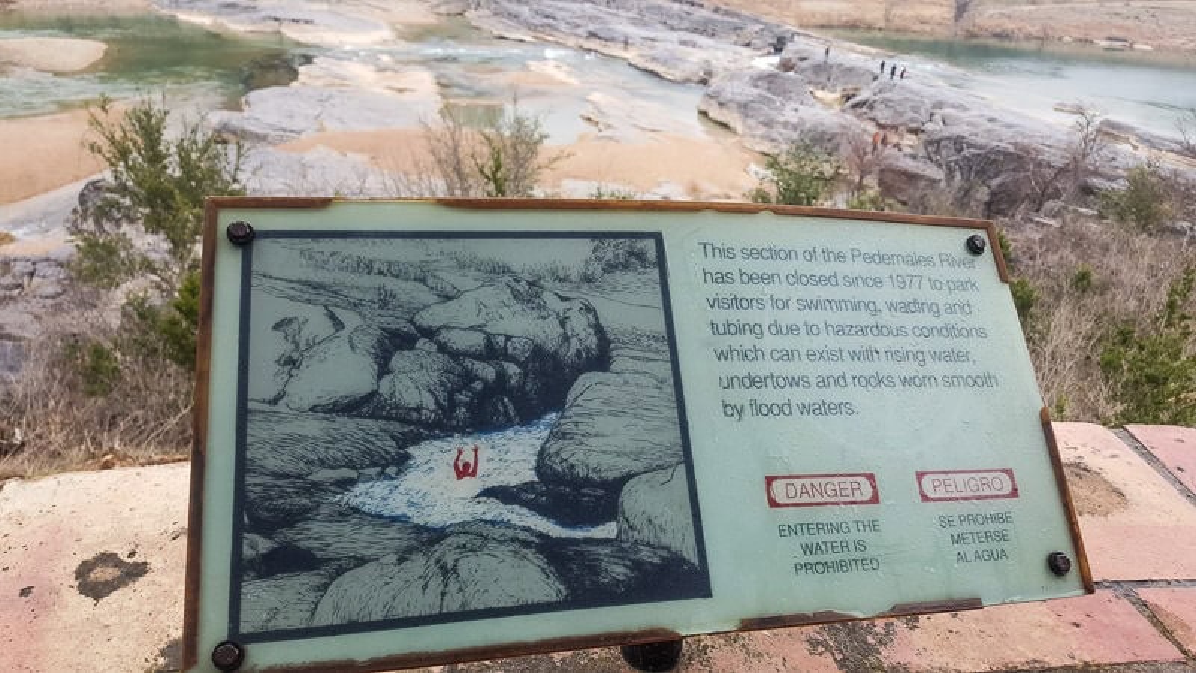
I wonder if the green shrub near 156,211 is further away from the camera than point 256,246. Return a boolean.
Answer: true
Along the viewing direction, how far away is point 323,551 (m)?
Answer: 0.845 meters.
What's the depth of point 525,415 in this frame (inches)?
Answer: I'd say 36.4 inches.
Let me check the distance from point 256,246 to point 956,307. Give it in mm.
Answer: Close to 825 millimeters.
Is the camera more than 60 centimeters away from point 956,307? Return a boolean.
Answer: true
